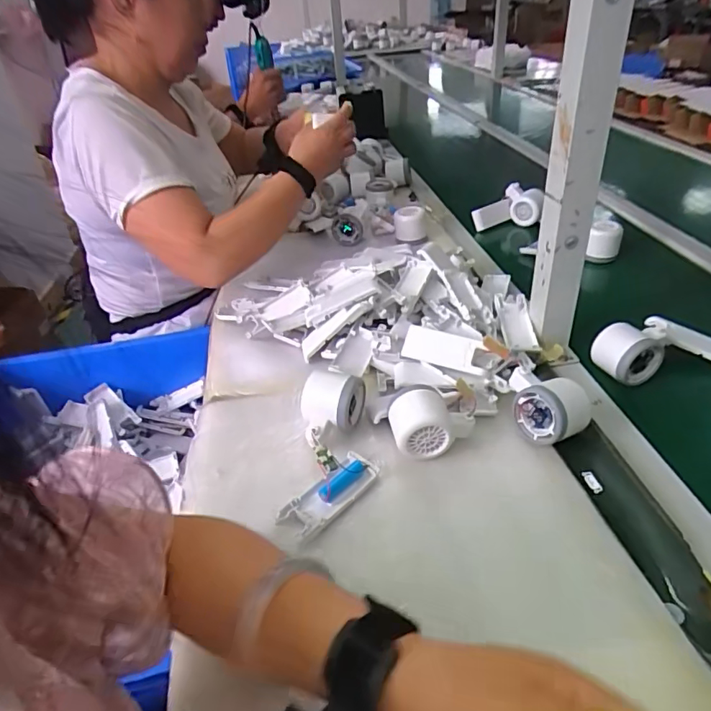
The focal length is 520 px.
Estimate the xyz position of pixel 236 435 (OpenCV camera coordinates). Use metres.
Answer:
(-0.128, 0.086, 0.559)

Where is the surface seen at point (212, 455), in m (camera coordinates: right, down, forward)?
(-0.149, 0.104, 0.539)

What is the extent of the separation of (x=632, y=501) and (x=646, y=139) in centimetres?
122.9

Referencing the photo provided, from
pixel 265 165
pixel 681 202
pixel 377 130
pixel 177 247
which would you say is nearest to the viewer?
pixel 177 247

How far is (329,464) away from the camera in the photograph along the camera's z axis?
1.592 ft

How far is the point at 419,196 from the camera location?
3.725 ft

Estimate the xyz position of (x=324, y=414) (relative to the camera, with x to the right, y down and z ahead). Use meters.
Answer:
(-0.031, 0.060, 0.528)

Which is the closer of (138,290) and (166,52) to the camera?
(166,52)

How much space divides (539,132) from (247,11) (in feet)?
5.083

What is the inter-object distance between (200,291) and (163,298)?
0.227 ft

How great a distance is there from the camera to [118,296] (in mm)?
887

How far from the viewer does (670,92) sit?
5.413 ft

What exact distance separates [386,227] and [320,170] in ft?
0.546

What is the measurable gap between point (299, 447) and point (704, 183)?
4.016 ft

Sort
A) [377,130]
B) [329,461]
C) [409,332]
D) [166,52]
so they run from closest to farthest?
[329,461], [409,332], [166,52], [377,130]

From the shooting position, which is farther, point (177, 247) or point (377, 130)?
point (377, 130)

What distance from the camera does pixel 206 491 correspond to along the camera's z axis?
0.501 meters

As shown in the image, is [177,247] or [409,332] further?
[177,247]

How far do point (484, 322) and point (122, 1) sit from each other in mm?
637

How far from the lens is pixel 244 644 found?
30.7 centimetres

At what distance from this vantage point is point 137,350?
852 mm

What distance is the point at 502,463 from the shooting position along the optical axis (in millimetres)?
502

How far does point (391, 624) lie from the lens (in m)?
0.266
